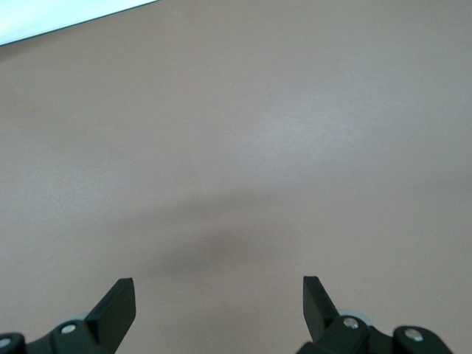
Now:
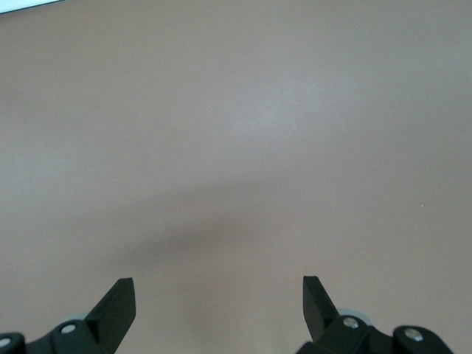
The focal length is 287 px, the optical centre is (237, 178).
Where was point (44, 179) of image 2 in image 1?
[78, 216]
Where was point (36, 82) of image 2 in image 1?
[73, 105]
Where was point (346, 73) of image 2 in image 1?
[453, 83]
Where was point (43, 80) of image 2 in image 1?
[81, 101]
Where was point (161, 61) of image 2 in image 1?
[216, 76]
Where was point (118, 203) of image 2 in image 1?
[161, 246]
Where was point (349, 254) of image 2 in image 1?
[462, 321]
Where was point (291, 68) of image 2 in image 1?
[379, 79]
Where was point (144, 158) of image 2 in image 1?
[193, 193]
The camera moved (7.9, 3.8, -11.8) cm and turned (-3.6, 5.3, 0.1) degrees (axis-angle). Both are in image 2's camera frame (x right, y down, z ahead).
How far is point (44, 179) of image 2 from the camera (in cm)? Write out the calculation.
In image 1: (78, 216)
Lens distortion: small
With the camera's turn undone = (78, 216) rotated by (3.6, -5.3, -0.1) degrees = (43, 200)
Disparity in y = 200 - 179 = 21 px
Pixels from centre = 200 - 178 = 22 px
Depth = (focal length × move down - pixels from centre × move ahead) / disparity = (287 × 3.8 - 22 × (-11.8)) / 21 = (1090.6 - (-259.6)) / 21 = 1350.2 / 21 = 64.3 cm
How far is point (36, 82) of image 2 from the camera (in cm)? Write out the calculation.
In image 1: (73, 105)
Lens distortion: small
With the camera's turn undone = (73, 105) rotated by (3.6, -5.3, -0.1) degrees = (32, 81)
Disparity in x = 32 - 36 = -4 px, too small to triangulate
Depth ≈ 60.9 cm
